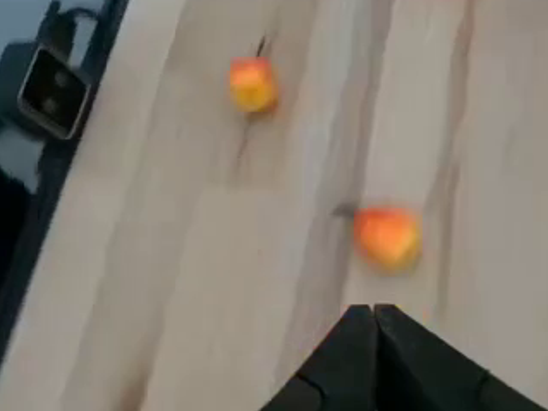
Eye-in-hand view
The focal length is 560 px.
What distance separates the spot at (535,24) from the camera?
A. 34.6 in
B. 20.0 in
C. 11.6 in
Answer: C
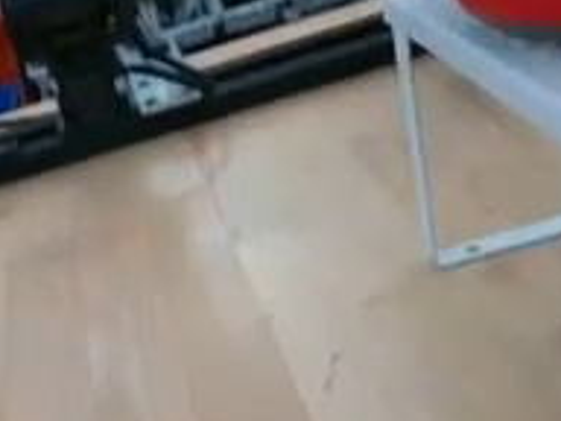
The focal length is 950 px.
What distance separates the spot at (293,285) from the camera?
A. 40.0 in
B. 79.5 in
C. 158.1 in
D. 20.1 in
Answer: D
